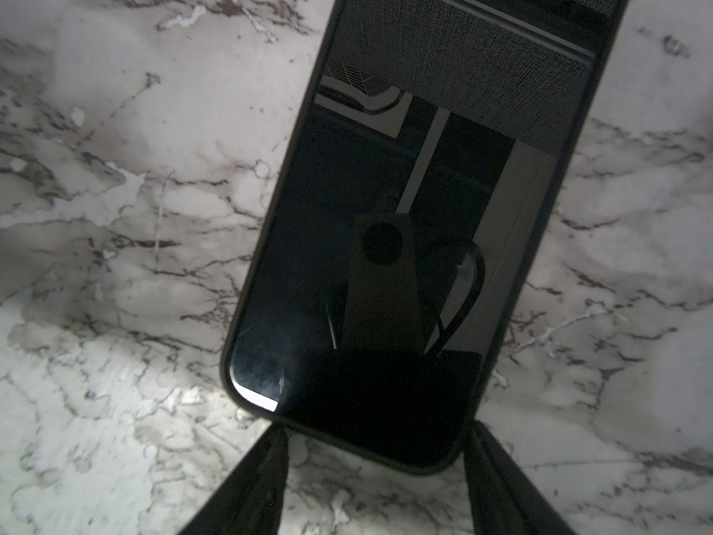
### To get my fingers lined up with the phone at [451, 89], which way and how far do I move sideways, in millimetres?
Right by 24mm

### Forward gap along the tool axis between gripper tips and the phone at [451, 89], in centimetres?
4.4cm

